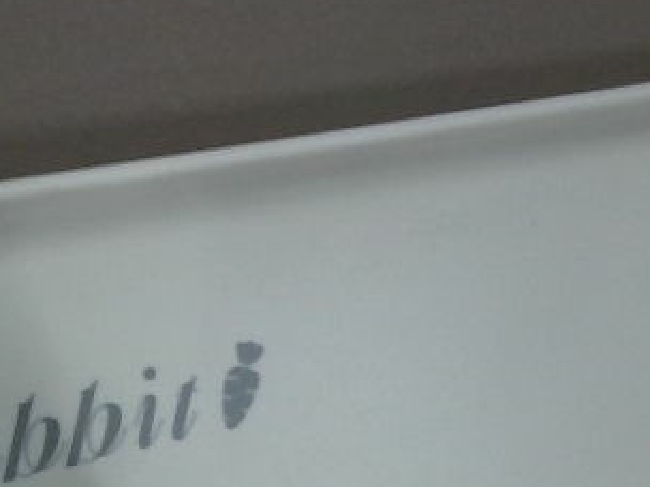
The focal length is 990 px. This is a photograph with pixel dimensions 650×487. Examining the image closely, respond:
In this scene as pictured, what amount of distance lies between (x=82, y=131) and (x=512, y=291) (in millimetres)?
95

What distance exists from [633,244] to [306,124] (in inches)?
3.20

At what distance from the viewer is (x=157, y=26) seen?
0.575 ft

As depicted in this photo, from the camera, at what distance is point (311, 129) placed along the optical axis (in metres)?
0.190

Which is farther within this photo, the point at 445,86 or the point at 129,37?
the point at 445,86

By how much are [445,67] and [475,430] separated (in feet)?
0.245

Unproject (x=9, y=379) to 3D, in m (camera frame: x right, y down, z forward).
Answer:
(-0.055, 0.024, 0.169)

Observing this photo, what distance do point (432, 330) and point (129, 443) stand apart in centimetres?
6.6

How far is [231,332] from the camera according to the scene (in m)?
0.186

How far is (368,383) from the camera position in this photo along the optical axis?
199 millimetres

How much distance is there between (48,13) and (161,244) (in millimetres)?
44

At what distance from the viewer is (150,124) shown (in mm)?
176

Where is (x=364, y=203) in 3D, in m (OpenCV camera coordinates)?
(0.007, -0.007, 0.195)

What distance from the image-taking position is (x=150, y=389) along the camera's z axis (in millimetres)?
180

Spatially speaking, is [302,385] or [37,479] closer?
[37,479]

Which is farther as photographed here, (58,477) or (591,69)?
(591,69)

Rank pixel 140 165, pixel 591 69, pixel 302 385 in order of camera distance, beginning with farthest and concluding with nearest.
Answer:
pixel 591 69 > pixel 302 385 > pixel 140 165

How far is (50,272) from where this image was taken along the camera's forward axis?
0.558 ft

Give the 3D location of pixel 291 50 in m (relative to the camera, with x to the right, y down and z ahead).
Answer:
(-0.006, -0.035, 0.186)

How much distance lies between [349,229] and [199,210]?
0.031m

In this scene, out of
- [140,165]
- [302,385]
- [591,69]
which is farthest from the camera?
[591,69]

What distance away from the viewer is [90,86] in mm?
171

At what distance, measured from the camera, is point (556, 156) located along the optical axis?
0.698 ft
